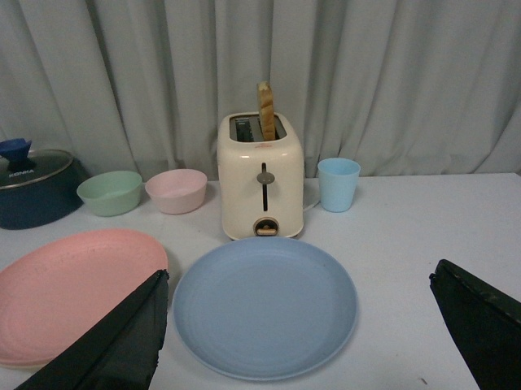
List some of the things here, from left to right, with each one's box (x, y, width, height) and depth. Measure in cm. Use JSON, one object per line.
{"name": "pink plate", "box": [0, 229, 168, 138], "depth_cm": 44.0}
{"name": "grey curtain", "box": [0, 0, 521, 180], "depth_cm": 61.0}
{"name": "dark blue pot", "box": [0, 150, 88, 80], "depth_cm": 56.4}
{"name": "green bowl", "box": [77, 171, 65, 46], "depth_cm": 67.4}
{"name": "pink bowl", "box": [145, 169, 63, 45], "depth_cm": 67.6}
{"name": "blue plate", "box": [173, 237, 184, 143], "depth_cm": 41.0}
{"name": "cream toaster", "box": [217, 112, 87, 128], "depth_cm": 44.7}
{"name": "bread slice", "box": [257, 81, 19, 60], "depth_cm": 48.6}
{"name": "light blue cup", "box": [317, 158, 44, 54], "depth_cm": 56.6}

